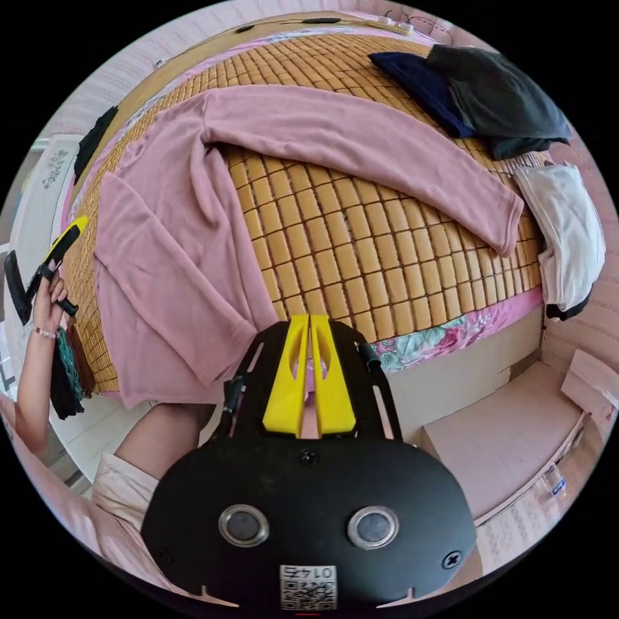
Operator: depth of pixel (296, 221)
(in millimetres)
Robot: The camera is 212 mm from pixel (296, 221).
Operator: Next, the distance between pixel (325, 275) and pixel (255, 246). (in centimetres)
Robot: Somewhere around 10.1 cm.
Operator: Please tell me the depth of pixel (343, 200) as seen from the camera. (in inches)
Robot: The depth is 7.9 in.
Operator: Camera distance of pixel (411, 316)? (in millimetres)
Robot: 217 mm from the camera.
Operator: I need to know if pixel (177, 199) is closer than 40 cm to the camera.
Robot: Yes
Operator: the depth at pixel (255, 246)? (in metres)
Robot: 0.224 m or so.
